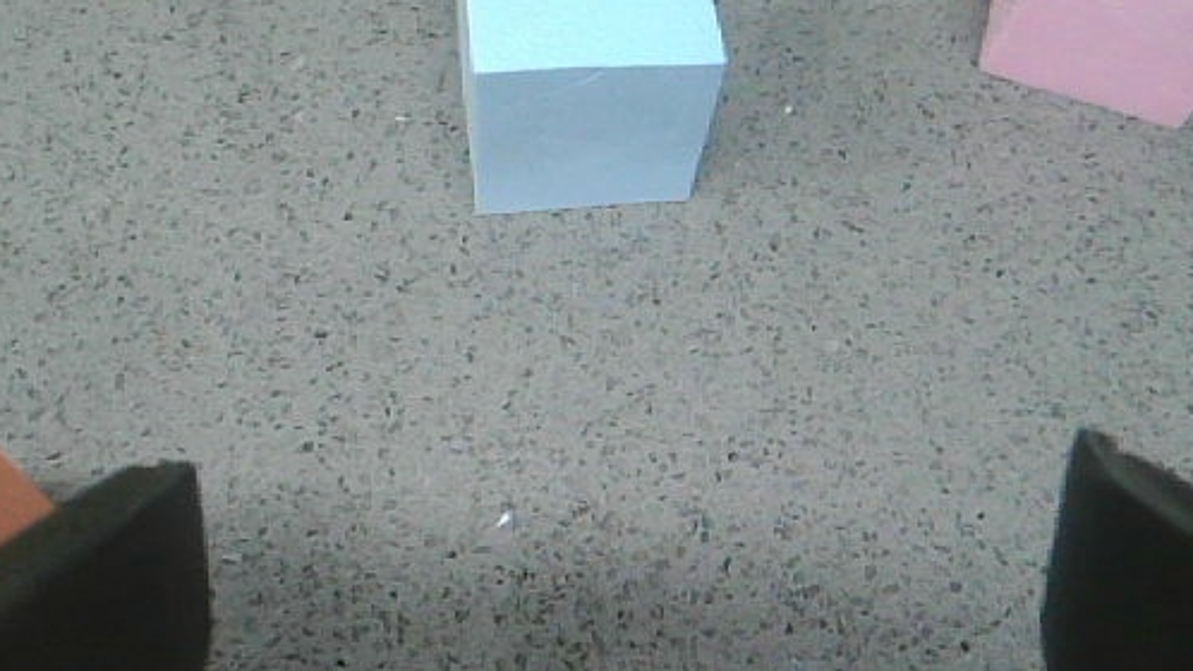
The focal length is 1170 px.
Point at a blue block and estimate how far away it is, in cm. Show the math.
Position in the image: (590, 34)
Opposite edges: (464, 52), (720, 39)
Span in the image = √((720 - 464)² + (52 - 39)²) = 256 px
Actual span ≈ 6.0 cm
Distance = focal length · actual span / span in the image = 1170 · 6.0 / 256 = 27.4 cm
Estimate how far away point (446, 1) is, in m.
0.36
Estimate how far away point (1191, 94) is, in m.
0.34
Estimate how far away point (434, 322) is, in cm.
30.2
